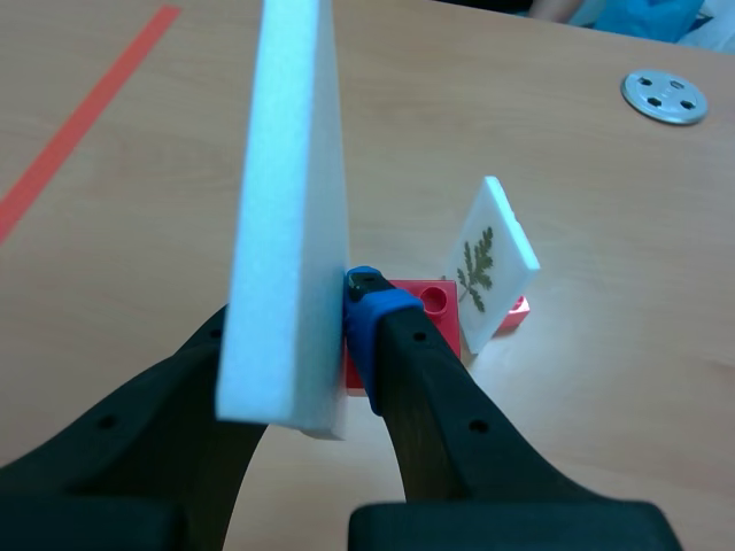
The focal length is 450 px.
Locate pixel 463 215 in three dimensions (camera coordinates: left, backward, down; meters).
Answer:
(-0.066, -0.333, -0.043)

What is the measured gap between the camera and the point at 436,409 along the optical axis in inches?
2.77

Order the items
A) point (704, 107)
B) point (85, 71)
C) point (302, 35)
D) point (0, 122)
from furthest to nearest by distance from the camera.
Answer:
1. point (704, 107)
2. point (85, 71)
3. point (0, 122)
4. point (302, 35)

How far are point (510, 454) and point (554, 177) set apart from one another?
343mm

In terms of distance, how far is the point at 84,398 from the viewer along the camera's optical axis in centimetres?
24.1

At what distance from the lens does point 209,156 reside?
0.34 meters

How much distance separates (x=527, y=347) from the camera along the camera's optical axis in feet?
0.93

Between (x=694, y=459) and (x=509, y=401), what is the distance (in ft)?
0.36

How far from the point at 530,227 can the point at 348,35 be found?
10.42 inches

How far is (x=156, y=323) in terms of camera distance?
26.7 cm

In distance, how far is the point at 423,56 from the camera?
1.406ft

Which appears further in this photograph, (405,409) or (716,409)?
(716,409)

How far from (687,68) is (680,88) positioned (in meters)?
0.05

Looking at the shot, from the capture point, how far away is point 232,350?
6.1 cm

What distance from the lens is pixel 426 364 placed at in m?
0.08

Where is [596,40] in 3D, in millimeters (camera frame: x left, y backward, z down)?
(-236, -473, -248)

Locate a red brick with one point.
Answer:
(434, 309)

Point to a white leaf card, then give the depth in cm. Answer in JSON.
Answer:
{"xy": [293, 195], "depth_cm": 6.7}

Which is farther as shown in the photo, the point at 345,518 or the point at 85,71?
the point at 85,71
